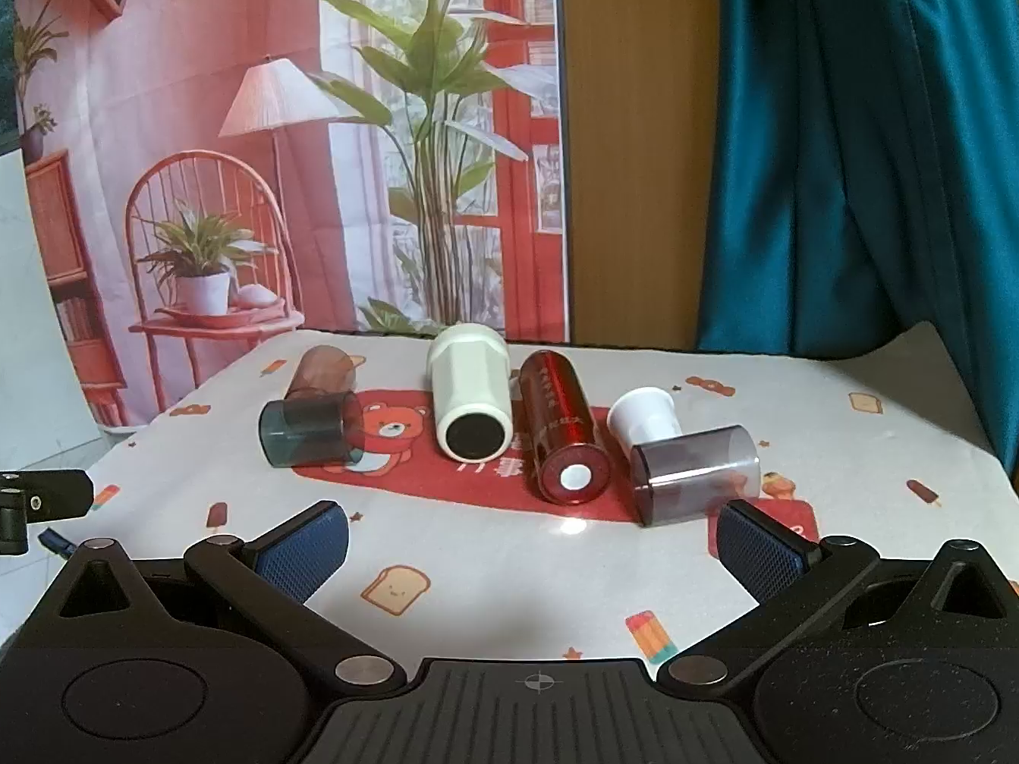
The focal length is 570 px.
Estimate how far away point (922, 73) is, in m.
0.35
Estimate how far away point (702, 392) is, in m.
0.62
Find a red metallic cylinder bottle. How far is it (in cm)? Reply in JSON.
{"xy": [573, 465], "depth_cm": 45.1}
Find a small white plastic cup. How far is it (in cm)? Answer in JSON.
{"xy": [645, 414], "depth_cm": 48.8}
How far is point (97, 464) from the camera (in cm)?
50.7
